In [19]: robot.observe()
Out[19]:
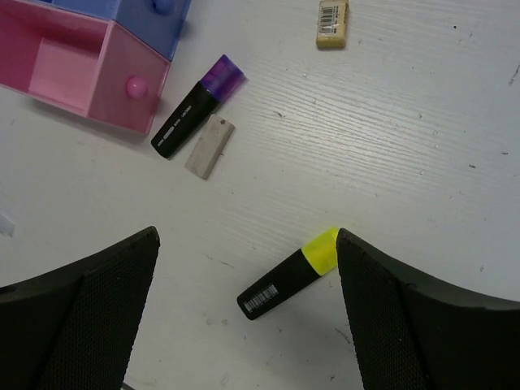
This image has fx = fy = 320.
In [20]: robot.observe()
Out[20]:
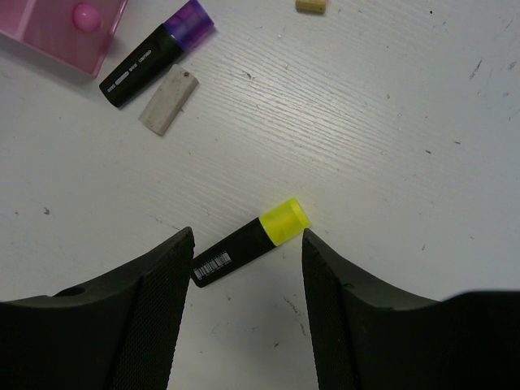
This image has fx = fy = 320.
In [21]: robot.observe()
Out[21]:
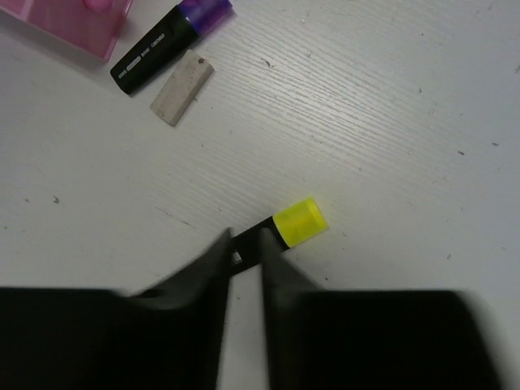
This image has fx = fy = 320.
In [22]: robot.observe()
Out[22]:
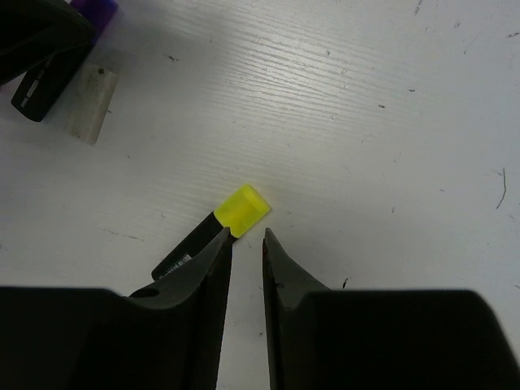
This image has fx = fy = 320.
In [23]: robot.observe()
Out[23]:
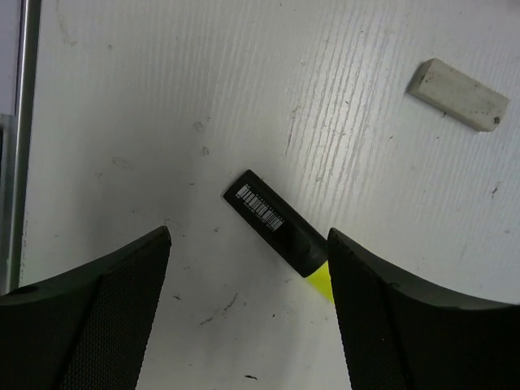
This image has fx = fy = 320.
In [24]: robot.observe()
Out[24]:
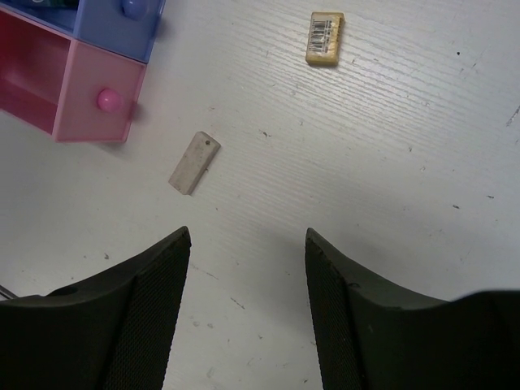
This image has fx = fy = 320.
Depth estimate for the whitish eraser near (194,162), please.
10.6 in.
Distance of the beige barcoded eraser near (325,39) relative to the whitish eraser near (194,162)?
Just about 5.4 in.
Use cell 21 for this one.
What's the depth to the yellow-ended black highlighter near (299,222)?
Estimated at 9.0 in.
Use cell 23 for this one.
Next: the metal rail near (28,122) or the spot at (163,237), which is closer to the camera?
The spot at (163,237) is nearer.
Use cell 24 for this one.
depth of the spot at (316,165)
9.8 in from the camera.
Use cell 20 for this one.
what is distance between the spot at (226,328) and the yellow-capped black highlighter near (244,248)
Approximately 3.0 in.
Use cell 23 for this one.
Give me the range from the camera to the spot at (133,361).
4.4 in from the camera.
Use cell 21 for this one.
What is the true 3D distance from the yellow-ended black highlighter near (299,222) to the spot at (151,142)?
It's about 5.3 in.
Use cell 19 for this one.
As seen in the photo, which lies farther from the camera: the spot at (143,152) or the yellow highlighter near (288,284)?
The spot at (143,152) is farther.
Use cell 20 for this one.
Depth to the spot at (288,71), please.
It's roughly 9.8 in from the lens.
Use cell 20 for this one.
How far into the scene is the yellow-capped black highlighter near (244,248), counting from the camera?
9.7 in.
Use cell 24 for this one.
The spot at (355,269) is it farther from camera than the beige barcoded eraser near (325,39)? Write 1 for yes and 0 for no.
0
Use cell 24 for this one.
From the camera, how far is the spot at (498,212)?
Somewhere near 8.6 in.
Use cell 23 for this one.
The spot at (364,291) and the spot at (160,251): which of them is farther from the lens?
I'd go with the spot at (160,251).
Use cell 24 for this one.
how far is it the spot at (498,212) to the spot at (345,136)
Close to 4.6 in.
